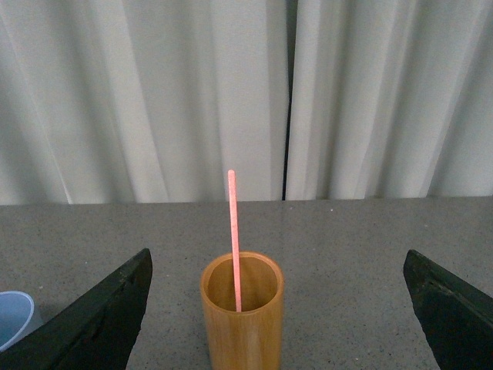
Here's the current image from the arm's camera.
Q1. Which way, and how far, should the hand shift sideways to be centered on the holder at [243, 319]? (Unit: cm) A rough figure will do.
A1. 1 centimeter left

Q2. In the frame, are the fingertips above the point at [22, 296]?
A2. yes

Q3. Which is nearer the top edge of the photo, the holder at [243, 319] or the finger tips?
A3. the finger tips

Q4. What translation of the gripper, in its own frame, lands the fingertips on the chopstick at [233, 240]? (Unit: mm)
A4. 23 millimeters left; 131 millimeters down; 168 millimeters forward

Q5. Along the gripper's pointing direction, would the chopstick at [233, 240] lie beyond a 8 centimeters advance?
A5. yes

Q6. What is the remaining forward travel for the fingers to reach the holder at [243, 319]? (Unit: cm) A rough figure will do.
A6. 9 centimeters

